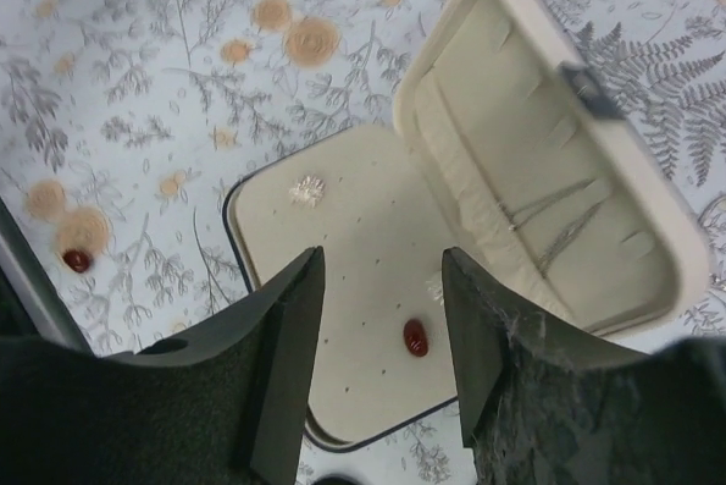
Which of the red bead at x=77, y=259 or the red drop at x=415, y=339 has the larger y coordinate if y increases downward in the image? Answer: The red drop.
Would you agree or disagree with calling it a mistake to say the red bead at x=77, y=259 is right of the gripper from the camera's view? Answer: Agree.
Suppose the image is rotated so its left edge becomes the top edge. Would the red drop be below or above the red bead at x=77, y=259? Answer: Below.
